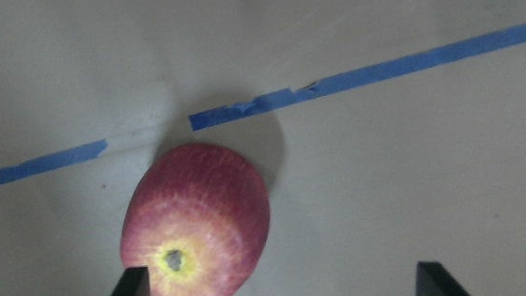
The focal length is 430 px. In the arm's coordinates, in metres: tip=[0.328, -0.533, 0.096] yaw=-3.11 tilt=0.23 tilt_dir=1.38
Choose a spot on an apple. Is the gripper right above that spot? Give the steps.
Apple: at (196, 222)
Where the gripper would land: (277, 165)
Error right in the picture ≈ -0.037 m
Error up in the picture ≈ 0.000 m
Picture right, in the arm's axes = (cos(yaw), sin(yaw)) = (cos(-3.11), sin(-3.11)) = (-1.000, -0.032)
Picture up, in the arm's axes = (-sin(yaw), cos(yaw)) = (0.032, -1.000)
Move = error right × picture right + error up × picture up = -0.037 × (-1.000, -0.032) + 0.000 × (0.032, -1.000) = (0.037, 0.001) m
Goal = tip + move = (0.328, -0.533) + (0.037, 0.001) = (0.365, -0.532) m
Distance to move = √(0.037² + 0.001²) = 0.037 m
Lined up (within 0.02 m)? 0.037 ≥ 0.02, so no
